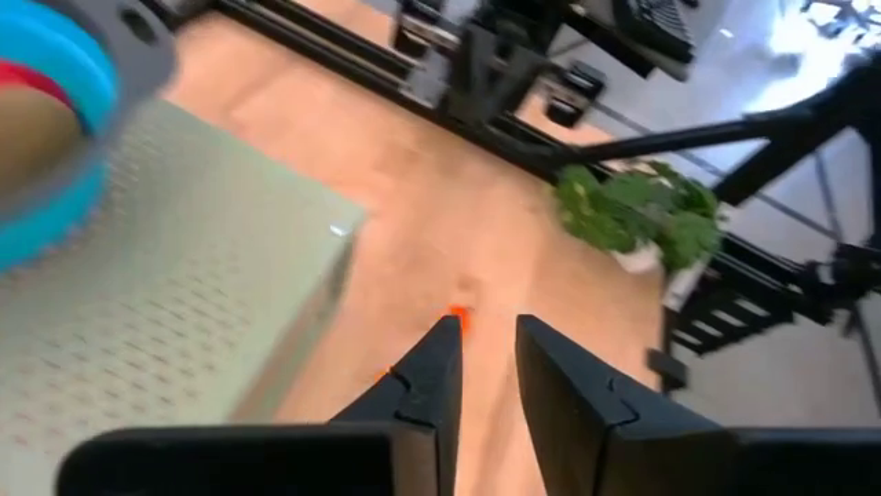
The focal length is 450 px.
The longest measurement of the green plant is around 20.4 centimetres.
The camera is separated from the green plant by 54.6 centimetres.
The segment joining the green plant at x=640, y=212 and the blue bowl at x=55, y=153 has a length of 54.4 centimetres.
